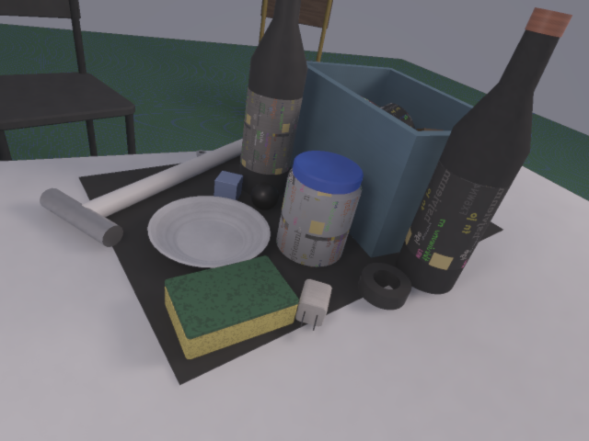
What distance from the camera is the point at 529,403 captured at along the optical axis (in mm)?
352

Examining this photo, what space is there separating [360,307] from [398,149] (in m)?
0.183

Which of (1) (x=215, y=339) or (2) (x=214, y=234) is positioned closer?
(1) (x=215, y=339)

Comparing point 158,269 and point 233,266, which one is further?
point 158,269

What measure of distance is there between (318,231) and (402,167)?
119 mm

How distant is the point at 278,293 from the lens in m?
0.363

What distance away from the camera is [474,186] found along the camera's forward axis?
1.222 ft

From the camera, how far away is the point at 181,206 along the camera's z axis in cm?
48.2

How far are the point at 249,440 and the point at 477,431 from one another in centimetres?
19.4

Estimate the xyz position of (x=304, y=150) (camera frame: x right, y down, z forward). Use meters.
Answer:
(0.016, -0.116, 0.618)

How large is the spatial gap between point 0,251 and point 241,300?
0.876 ft

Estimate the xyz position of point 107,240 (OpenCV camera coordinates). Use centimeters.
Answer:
(-20.7, 2.2, 41.5)

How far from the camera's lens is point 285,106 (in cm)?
49.3

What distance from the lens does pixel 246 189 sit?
56.9 cm

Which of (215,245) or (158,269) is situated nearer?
(158,269)

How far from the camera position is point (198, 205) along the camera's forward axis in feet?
1.619

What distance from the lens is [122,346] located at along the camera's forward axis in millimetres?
328

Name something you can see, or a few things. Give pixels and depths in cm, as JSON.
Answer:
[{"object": "sponge", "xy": [228, 304], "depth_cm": 34.1}, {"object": "plate", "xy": [208, 231], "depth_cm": 47.0}, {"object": "hammer", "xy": [129, 196], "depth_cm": 47.7}, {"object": "block", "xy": [228, 186], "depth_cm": 52.5}]
